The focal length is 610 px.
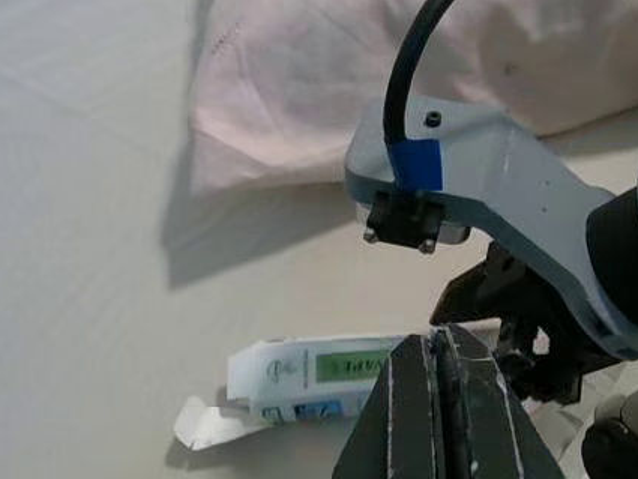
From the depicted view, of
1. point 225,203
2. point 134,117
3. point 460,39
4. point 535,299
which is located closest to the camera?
point 535,299

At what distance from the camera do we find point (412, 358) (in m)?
0.090

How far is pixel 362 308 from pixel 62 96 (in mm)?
317

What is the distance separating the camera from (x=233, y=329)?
13.82 inches

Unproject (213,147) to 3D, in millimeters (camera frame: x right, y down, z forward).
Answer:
(-55, -48, 340)

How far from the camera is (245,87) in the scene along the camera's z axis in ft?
1.129

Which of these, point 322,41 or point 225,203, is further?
point 225,203

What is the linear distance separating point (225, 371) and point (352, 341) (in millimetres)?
74

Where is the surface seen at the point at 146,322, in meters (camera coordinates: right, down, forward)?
(-0.099, 0.048, 0.365)

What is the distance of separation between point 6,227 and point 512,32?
34.2cm

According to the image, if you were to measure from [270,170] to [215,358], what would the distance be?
10.7cm

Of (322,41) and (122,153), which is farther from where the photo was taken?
(122,153)

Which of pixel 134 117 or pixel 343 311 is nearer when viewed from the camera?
pixel 343 311

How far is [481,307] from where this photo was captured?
10.00 inches

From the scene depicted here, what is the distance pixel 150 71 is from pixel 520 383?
387 millimetres

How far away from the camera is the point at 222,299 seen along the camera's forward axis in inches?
14.36

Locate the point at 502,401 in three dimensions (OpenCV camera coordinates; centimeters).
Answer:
(2.4, 2.1, 7.7)

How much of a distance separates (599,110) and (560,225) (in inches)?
7.69

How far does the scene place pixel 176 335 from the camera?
0.355 meters

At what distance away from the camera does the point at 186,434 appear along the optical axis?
0.306 metres

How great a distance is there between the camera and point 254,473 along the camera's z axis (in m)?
0.299

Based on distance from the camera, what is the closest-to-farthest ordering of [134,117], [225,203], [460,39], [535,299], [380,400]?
[380,400] < [535,299] < [460,39] < [225,203] < [134,117]

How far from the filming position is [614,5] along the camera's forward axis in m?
0.312
